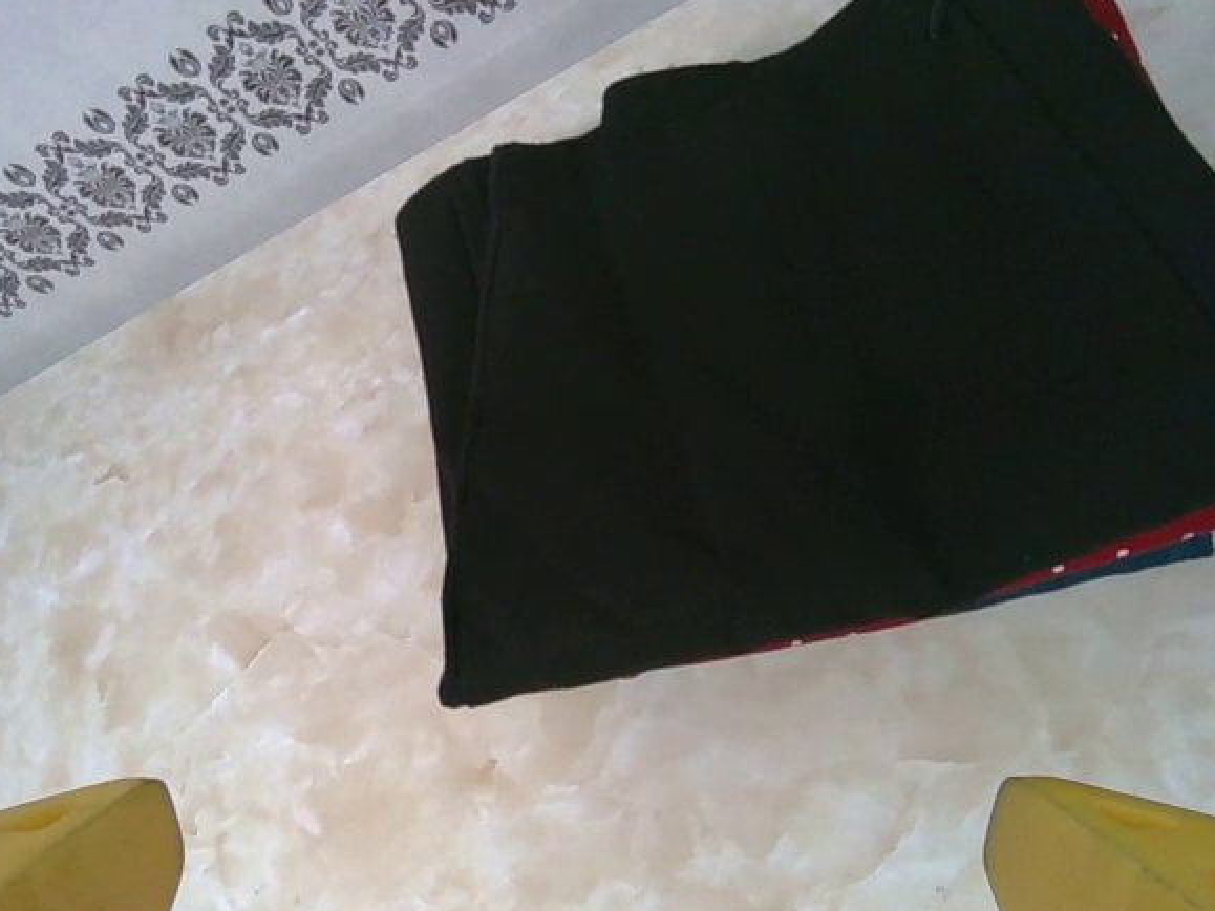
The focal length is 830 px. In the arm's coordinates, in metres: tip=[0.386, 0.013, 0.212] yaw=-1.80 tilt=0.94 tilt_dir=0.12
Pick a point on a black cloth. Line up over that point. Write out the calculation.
Black cloth: pixel (861, 332)
Going straight down, the gripper lands at: (847, 852)
Gap right in the picture: about 0.034 m
Gap up in the picture: about 0.132 m
Picture right, in the arm's axes = (cos(yaw), sin(yaw)) = (cos(-1.80), sin(-1.80)) = (-0.227, -0.974)
Picture up, in the arm's axes = (-sin(yaw), cos(yaw)) = (0.974, -0.227)
Move = gap right * picture right + gap up * picture up = 0.034 * (-0.227, -0.974) + 0.132 * (0.974, -0.227) = (0.121, -0.063) m
Target = tip + move = (0.386, 0.013) + (0.121, -0.063) = (0.507, -0.050) m
Distance to move = sqrt(0.121^2 + (-0.063)^2) = 0.136 m
Lined up before moving (within 0.02 m)? 0.136 >= 0.02, so no
